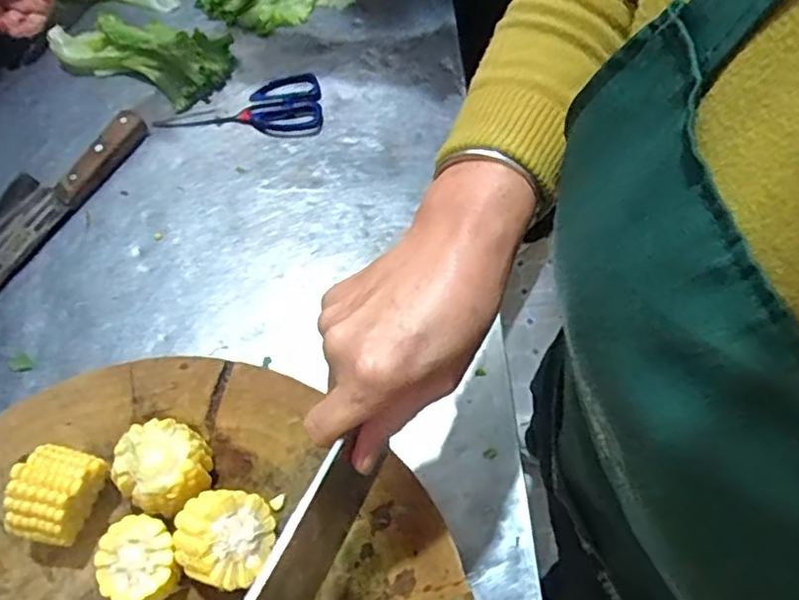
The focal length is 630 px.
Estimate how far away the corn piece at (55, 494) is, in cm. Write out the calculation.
Edge pixels: (66, 446), (34, 542)
Actual size parallel to the image plane ≈ 6.4 cm
Size in the image = sqrt((66 - 34)^2 + (542 - 446)^2) = 101 px
Depth = focal length * actual size / size in the image = 630 * 6.4 / 101 = 39.9 cm
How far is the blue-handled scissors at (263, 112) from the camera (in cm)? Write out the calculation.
Edge pixels: (153, 125), (320, 92)
Actual size parallel to the image plane ≈ 18.6 cm
Size in the image = sqrt((320 - 153)^2 + (125 - 92)^2) = 170 px
Depth = focal length * actual size / size in the image = 630 * 18.6 / 170 = 68.9 cm
